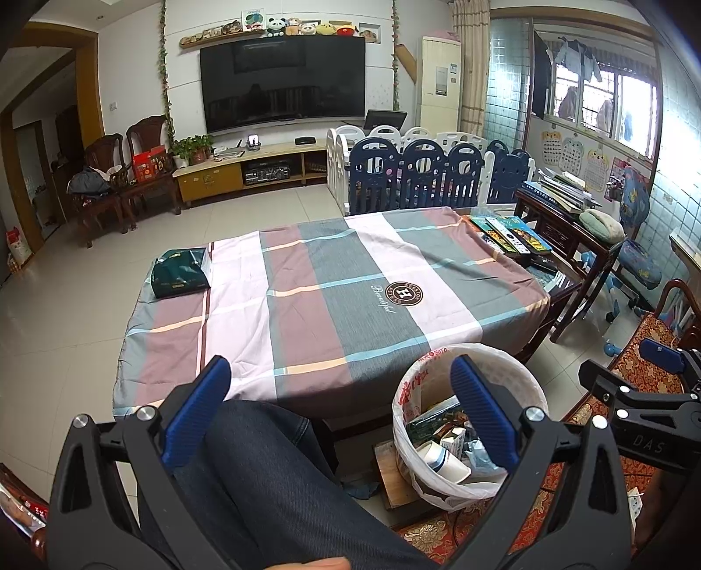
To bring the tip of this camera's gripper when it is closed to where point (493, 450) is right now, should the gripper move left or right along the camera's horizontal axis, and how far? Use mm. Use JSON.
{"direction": "right", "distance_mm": 53}

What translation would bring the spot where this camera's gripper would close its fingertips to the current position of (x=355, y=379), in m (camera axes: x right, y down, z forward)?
(0.027, 0.125, 0.292)

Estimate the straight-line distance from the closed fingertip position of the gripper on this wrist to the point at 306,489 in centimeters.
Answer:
22.9

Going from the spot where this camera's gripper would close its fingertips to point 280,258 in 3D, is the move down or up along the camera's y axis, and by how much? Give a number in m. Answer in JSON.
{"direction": "up", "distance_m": 0.098}

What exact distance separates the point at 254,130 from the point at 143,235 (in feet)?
4.932

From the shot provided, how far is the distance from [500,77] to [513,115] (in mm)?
521

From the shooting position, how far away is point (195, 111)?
6.650 feet

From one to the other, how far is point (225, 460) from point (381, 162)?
1806mm

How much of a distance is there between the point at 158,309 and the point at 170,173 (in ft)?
6.937

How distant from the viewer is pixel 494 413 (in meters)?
0.074

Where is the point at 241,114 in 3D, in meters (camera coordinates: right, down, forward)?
(-0.982, -1.675, 2.189)

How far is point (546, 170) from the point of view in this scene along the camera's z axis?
2.987ft

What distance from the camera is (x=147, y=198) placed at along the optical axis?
2.351m

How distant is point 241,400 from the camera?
349 millimetres

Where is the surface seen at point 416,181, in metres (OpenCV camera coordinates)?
(0.565, -0.730, 1.817)

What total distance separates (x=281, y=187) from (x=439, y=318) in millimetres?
2365

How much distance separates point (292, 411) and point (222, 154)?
8.302ft

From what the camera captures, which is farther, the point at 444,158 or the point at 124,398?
the point at 444,158

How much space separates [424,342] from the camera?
0.471 metres

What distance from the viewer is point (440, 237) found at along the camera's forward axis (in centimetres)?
78.0

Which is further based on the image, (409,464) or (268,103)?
(268,103)

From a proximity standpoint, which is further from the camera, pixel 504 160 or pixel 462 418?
pixel 504 160

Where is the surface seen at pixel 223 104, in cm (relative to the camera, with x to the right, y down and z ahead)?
(-115.0, -175.4, 206.3)

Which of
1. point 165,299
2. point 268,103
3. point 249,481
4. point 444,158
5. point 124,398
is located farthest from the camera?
point 268,103

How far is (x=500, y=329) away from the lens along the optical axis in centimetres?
50.8

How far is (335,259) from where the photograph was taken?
0.690 m

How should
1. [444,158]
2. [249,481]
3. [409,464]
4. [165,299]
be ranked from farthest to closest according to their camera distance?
[444,158]
[165,299]
[409,464]
[249,481]
